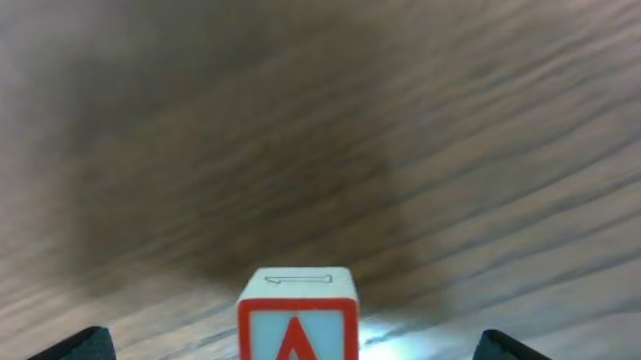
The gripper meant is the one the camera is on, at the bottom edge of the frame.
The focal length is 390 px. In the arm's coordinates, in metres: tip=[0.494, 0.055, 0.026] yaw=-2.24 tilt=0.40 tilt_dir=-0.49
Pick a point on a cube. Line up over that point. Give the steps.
Cube: at (299, 353)
Where the gripper would land: (285, 349)
Error right in the picture ≈ 0.004 m
Error up in the picture ≈ 0.000 m
Picture right, in the arm's axes = (cos(yaw), sin(yaw)) = (cos(-2.24), sin(-2.24)) = (-0.620, -0.784)
Picture up, in the arm's axes = (-sin(yaw), cos(yaw)) = (0.784, -0.620)
Move = error right × picture right + error up × picture up = 0.004 × (-0.620, -0.784) + 0.000 × (0.784, -0.620) = (-0.002, -0.003) m
Goal = tip + move = (0.494, 0.055) + (-0.002, -0.003) = (0.492, 0.052) m
Length of the move = √((-0.002)² + (-0.003)²) = 0.004 m
Lined up before moving (within 0.02 m)? 0.004 < 0.02, so yes
